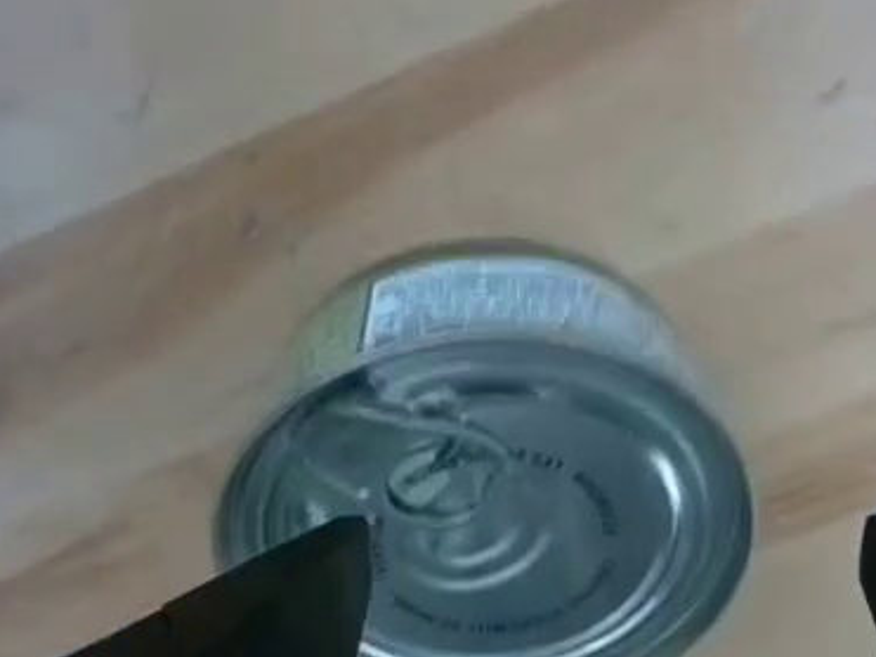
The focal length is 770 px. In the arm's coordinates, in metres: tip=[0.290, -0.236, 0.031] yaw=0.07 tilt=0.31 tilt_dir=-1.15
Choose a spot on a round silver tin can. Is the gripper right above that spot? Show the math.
Round silver tin can: pixel (487, 476)
Going straight down, the gripper lands at: (605, 472)
Error right in the picture: about -0.018 m
Error up in the picture: about 0.000 m
Picture right, in the arm's axes = (cos(yaw), sin(yaw)) = (cos(0.07), sin(0.07)) = (0.998, 0.070)
Picture up, in the arm's axes = (-sin(yaw), cos(yaw)) = (-0.070, 0.998)
Move = error right * picture right + error up * picture up = -0.018 * (0.998, 0.070) + 0.000 * (-0.070, 0.998) = (-0.018, -0.001) m
Target = tip + move = (0.290, -0.236) + (-0.018, -0.001) = (0.272, -0.237) m
Length of the move = sqrt((-0.018)^2 + (-0.001)^2) = 0.018 m
Lined up (within 0.02 m)? 0.018 < 0.02, so yes
